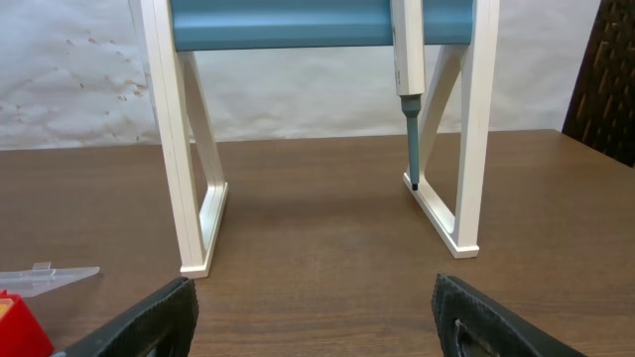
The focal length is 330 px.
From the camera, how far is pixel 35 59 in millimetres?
539

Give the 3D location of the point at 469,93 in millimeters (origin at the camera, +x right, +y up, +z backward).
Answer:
(141, 80, -296)

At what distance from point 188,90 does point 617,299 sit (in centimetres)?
47.2

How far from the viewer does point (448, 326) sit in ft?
0.321

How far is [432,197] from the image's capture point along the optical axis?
42.8cm

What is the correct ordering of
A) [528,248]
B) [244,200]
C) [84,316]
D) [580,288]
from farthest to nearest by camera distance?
[244,200]
[528,248]
[580,288]
[84,316]

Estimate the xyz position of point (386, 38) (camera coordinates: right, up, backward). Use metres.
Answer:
(0.062, 0.125, -0.283)

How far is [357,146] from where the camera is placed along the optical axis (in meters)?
0.604

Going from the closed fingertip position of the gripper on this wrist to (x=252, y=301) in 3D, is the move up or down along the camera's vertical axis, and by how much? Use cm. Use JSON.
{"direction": "down", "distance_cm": 8.5}

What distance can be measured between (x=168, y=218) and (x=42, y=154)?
0.360 meters

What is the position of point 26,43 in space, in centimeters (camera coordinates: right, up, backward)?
(-47.2, 22.5, -52.8)

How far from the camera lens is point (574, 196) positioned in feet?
1.493

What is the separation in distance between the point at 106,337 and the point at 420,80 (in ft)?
0.876

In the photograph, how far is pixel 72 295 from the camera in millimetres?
316

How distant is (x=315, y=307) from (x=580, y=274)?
0.905ft

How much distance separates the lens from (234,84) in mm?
585

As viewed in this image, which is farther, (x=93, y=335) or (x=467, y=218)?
(x=467, y=218)

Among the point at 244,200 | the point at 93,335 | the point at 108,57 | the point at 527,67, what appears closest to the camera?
the point at 93,335

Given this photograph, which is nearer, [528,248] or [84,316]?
[84,316]

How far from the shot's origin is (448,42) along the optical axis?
0.289 m

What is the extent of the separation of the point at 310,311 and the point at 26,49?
2.050ft

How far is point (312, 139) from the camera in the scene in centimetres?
63.3

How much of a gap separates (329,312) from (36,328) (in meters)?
0.237

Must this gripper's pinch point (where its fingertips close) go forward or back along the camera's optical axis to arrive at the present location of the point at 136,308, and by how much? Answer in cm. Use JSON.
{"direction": "back", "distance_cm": 2.2}

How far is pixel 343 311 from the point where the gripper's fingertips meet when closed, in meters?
0.219

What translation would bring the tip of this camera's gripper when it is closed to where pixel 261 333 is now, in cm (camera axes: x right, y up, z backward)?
(-4.7, -10.2, -18.1)
